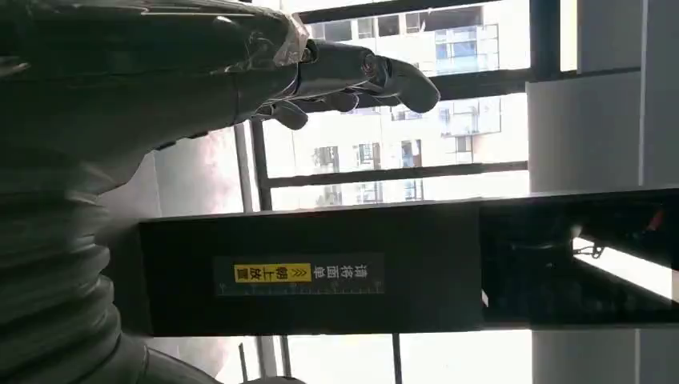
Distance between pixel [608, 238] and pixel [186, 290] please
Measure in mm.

Around 465 mm.

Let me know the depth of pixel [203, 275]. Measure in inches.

Around 15.9 in.

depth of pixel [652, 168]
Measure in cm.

Around 174.7 cm.

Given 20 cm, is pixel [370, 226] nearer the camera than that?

No.

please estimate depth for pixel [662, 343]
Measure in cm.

Around 166.6 cm.

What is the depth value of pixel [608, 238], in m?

Around 0.342 m.

